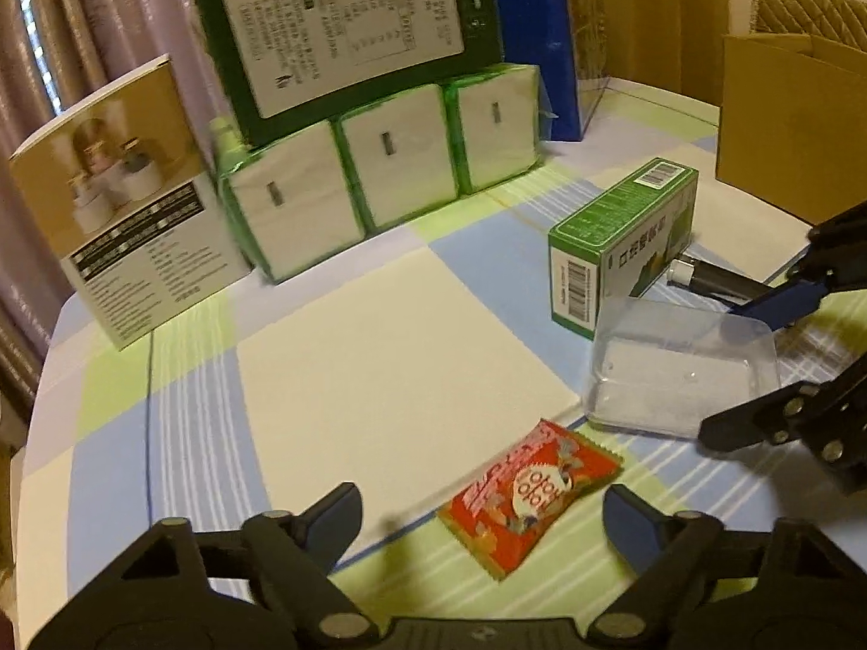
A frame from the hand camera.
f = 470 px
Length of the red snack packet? 6.5cm
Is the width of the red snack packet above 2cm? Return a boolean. True
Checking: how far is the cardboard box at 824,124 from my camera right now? 22.8cm
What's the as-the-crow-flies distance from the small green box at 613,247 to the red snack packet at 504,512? 12.7cm
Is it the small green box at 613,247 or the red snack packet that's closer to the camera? The red snack packet
